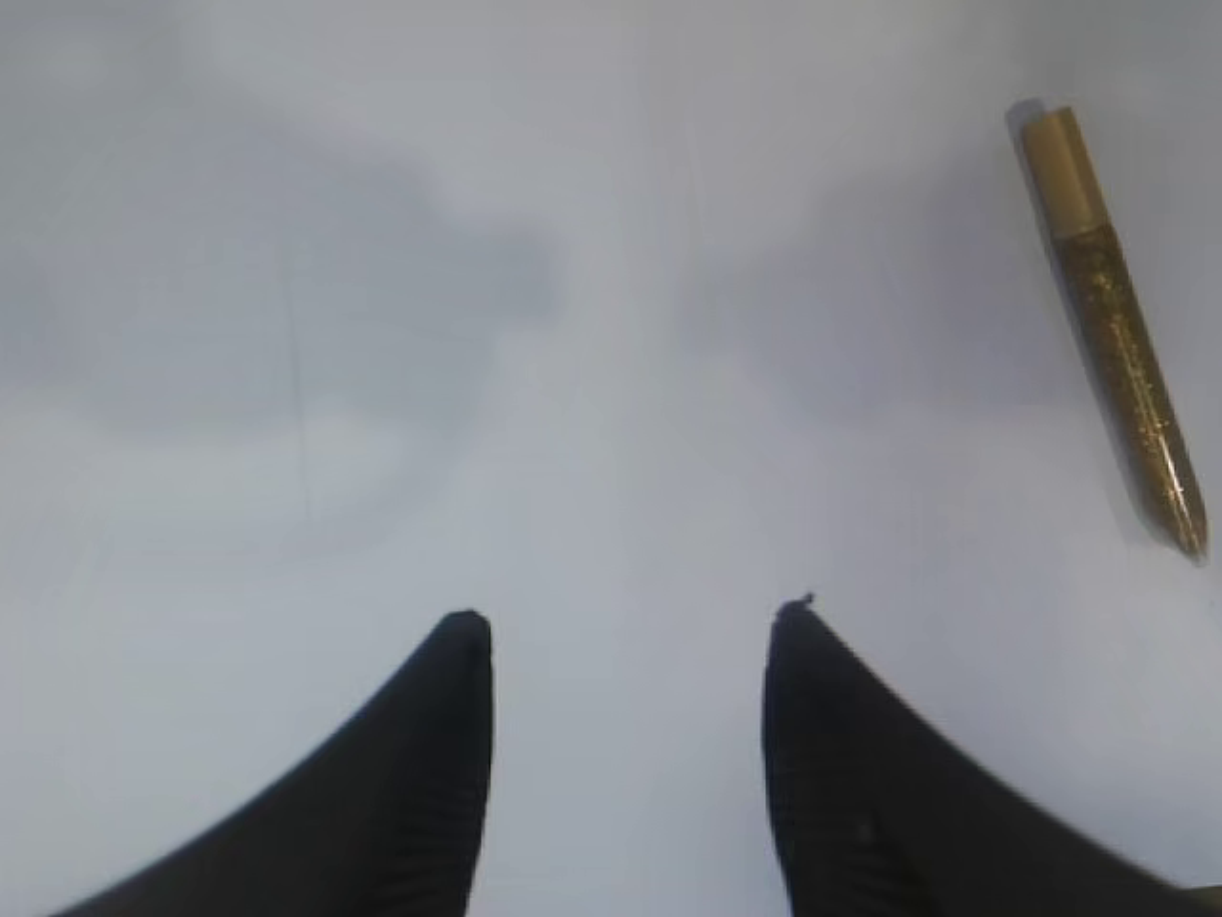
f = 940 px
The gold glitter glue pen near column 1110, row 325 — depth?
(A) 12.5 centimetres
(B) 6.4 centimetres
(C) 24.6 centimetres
C

